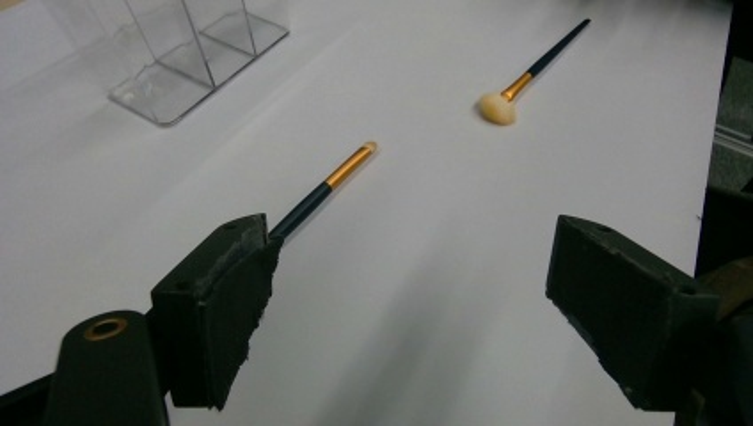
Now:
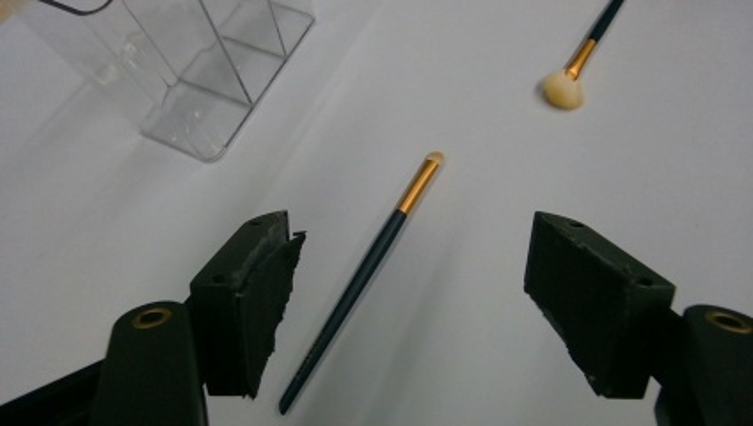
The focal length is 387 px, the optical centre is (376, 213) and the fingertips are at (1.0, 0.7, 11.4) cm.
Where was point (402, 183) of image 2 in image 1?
[337, 163]
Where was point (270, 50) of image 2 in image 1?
[244, 50]
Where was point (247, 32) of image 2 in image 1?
[227, 35]
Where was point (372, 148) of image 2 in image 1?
[314, 133]
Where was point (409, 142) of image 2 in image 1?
[349, 132]
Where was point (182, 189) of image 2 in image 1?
[131, 146]
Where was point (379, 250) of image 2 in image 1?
[297, 215]
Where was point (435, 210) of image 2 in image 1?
[363, 189]
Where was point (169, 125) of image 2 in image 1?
[136, 94]
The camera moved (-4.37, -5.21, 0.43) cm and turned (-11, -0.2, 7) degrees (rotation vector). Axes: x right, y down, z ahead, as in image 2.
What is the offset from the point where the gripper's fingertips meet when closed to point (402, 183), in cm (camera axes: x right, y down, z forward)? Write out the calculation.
In image 1: (337, 163)
Lens distortion: small
Corrected for the turn = (337, 163) rotated by (11, 0.2, -7) degrees = (326, 90)
Shift in y = 90 − 183 = -93 px
Pixels from centre = 90 − 213 = -123 px
Depth = (focal length × move down − pixels from centre × move ahead) / shift = (387 × (-5.21) − (-123) × 0.43) / (-93) = (-2016.27 − (-52.89)) / (-93) = -1963.38 / (-93) = 21.1 cm
Right of the camera = (x − centre x) × depth / focal length = (402 − 376) × 21.1 / 387 = 1.4 cm
Down from the camera = (y − centre y) × depth / focal length = (183 − 213) × 21.1 / 387 = -1.6 cm
Offset = (right, down, depth) − fingertips = (1.4, -1.6, 21.1) − (1.0, 0.7, 11.4) = (0.4, -2.3, 9.7) cm
Would the fingertips close on that exact spot? no
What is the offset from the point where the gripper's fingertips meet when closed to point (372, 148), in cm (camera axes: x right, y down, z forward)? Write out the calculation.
In image 1: (314, 133)
Lens distortion: small
Corrected for the turn = (314, 133) rotated by (11, 0.2, -7) degrees = (297, 60)
Shift in y = 60 − 148 = -88 px
Pixels from centre = 60 − 213 = -153 px
Depth = (focal length × move down − pixels from centre × move ahead) / shift = (387 × (-5.21) − (-153) × 0.43) / (-88) = (-2016.27 − (-65.79)) / (-88) = -1950.48 / (-88) = 22.2 cm
Right of the camera = (x − centre x) × depth / focal length = (372 − 376) × 22.2 / 387 = -0.2 cm
Down from the camera = (y − centre y) × depth / focal length = (148 − 213) × 22.2 / 387 = -3.7 cm
Offset = (right, down, depth) − fingertips = (-0.2, -3.7, 22.2) − (1.0, 0.7, 11.4) = (-1.2, -4.4, 10.8) cm
Would the fingertips close on that exact spot? no
